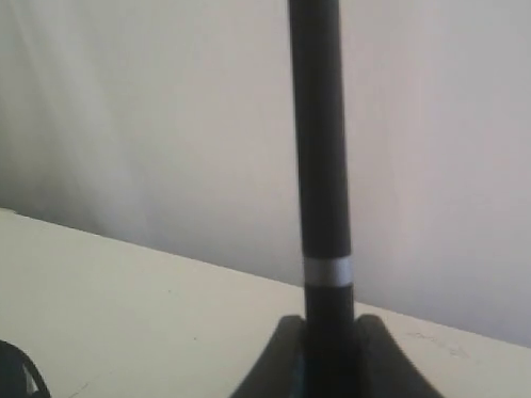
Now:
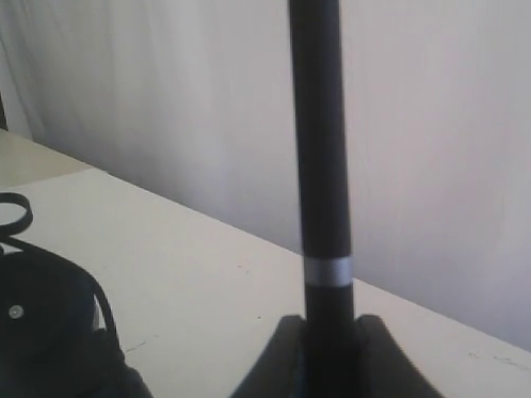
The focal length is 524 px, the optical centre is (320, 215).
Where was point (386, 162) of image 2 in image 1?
[290, 172]
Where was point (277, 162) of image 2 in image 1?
[188, 183]
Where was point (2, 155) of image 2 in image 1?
out of view
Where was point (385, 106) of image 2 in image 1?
[279, 121]
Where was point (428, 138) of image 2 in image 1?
hidden
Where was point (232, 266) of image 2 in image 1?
[161, 291]
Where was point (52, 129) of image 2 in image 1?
out of view
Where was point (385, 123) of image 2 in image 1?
[282, 137]
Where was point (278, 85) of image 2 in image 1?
[176, 111]
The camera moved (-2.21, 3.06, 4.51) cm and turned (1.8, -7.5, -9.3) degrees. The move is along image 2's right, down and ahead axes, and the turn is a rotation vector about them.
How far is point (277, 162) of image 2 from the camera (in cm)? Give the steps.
Same point in image 1: (188, 183)
Lens distortion: small
Corrected for the turn = (188, 183) rotated by (-1.8, 7.5, 9.3) degrees = (264, 185)
Shift in y = 185 - 162 = 23 px
Pixels from centre = 185 - 215 = -30 px
Depth = (focal length * move down - pixels from centre * move ahead) / shift = (524 * 3.06 - (-30) * 4.51) / 23 = (1603.44 - (-135.3)) / 23 = 1738.74 / 23 = 75.6 cm
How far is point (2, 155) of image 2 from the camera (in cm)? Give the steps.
Same point in image 1: out of view, so can't triangulate
Depth by eye ~ 117.0 cm
